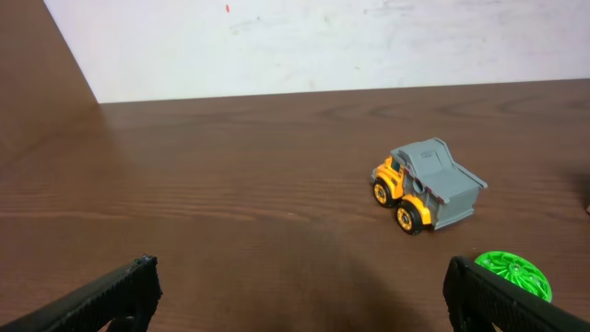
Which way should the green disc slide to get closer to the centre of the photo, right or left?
left
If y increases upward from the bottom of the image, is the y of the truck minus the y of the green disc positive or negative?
positive
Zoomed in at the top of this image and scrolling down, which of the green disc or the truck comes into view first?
the truck
